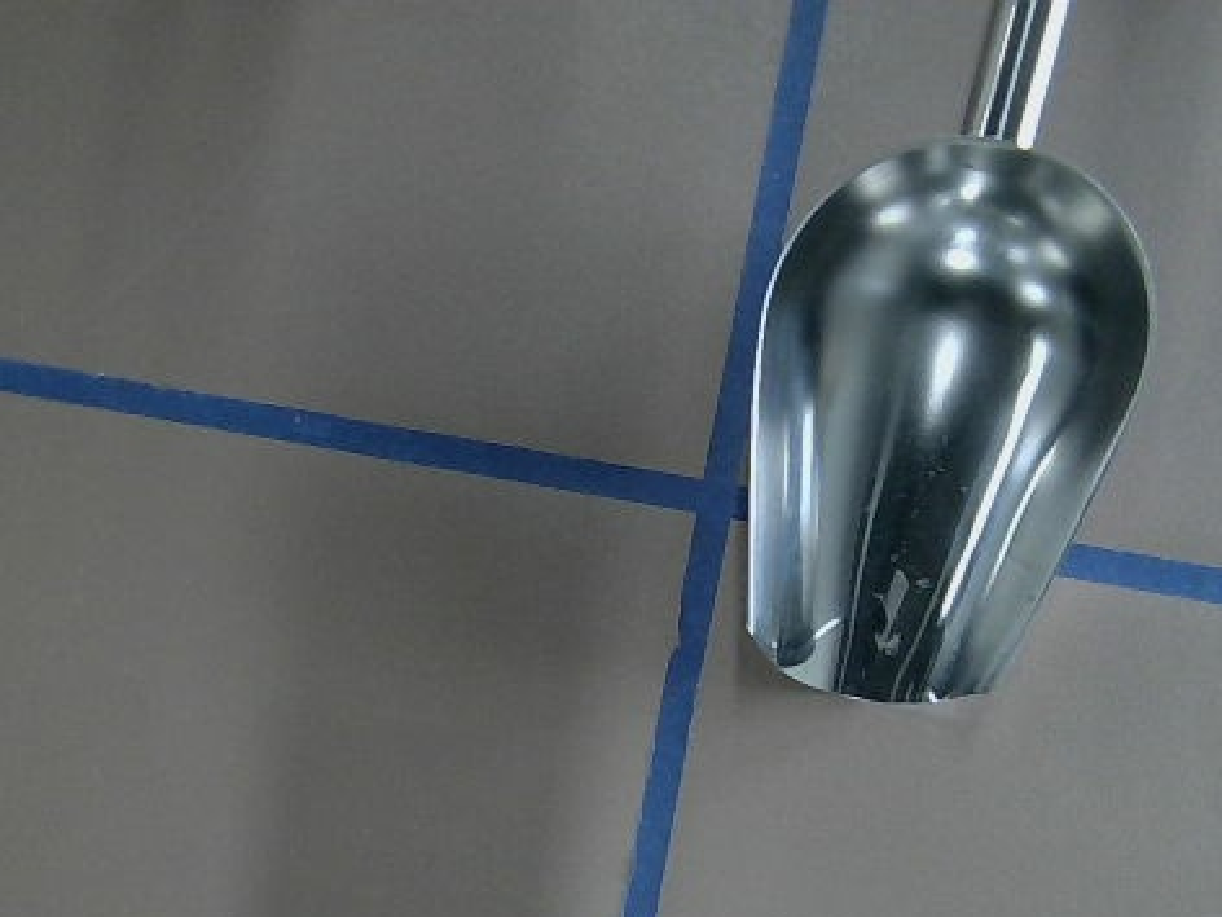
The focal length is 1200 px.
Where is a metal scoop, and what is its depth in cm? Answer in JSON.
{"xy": [948, 413], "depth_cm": 30.9}
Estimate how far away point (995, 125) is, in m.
0.324
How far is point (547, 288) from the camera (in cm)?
35.1
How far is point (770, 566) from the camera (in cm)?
32.9
